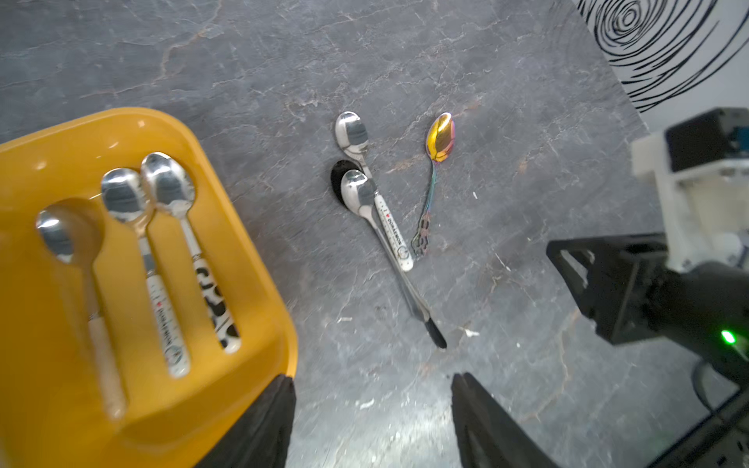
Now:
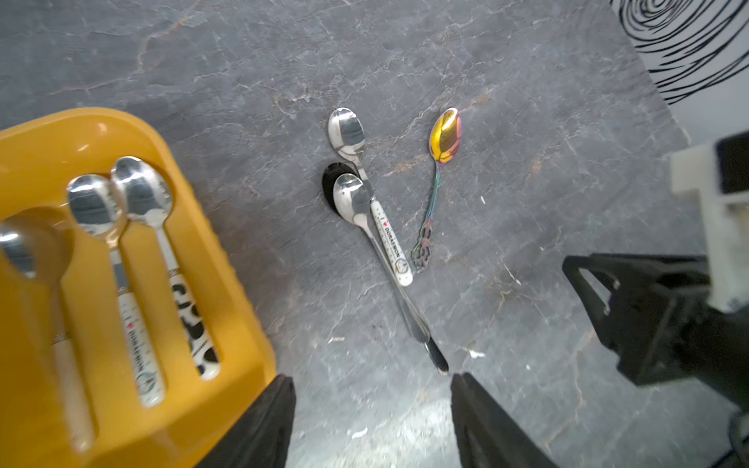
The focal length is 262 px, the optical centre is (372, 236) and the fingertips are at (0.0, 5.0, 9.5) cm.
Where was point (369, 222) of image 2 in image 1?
[373, 214]
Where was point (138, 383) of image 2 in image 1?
[167, 356]
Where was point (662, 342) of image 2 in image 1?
[631, 302]
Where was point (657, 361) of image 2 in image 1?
[628, 320]
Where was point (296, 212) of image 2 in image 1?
[306, 205]
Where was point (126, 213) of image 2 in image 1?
[154, 203]
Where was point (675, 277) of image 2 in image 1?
[639, 246]
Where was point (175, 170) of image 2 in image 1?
[206, 163]
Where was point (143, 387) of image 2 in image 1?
[171, 360]
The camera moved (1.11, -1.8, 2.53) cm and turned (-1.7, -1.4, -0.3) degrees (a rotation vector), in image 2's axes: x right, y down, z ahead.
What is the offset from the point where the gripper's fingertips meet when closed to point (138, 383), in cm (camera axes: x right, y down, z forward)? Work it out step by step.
Match in image 1: (167, 356)
Lens distortion: small
With the camera's turn undone = (167, 356) rotated by (1.7, 1.4, 0.3) degrees = (179, 344)
Shift in x = 179 - 138 = 41 px
Pixels from centre = 179 - 372 = -193 px
Depth = (focal length * move right - pixels from centre * move ahead) / shift = (262 * 1.11 - (-193) * 2.53) / 41 = (290.82 - (-488.29)) / 41 = 779.11 / 41 = 19.0 cm
Right of the camera: about -17.0 cm
Down from the camera: about 10.1 cm
Offset = (right, down, depth) - fingertips = (-17.0, 10.1, 19.0) - (0.0, 5.0, 9.5) = (-17.0, 5.1, 9.5) cm
Between the fingers? no
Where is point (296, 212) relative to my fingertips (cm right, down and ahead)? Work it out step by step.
Match in image 1: (306, 205)
Lens distortion: small
With the camera's turn undone = (306, 205) rotated by (1.7, 1.4, 0.3) degrees = (313, 197)
Shift in x = 313 - 296 = 17 px
Pixels from centre = 313 - 372 = -59 px
Depth = (focal length * move right - pixels from centre * move ahead) / shift = (262 * 1.11 - (-59) * 2.53) / 17 = (290.82 - (-149.27)) / 17 = 440.09 / 17 = 25.9 cm
Right of the camera: about -7.5 cm
Down from the camera: about -2.2 cm
Offset = (right, down, depth) - fingertips = (-7.5, -2.2, 25.9) - (0.0, 5.0, 9.5) = (-7.5, -7.2, 16.4) cm
Between the fingers? no
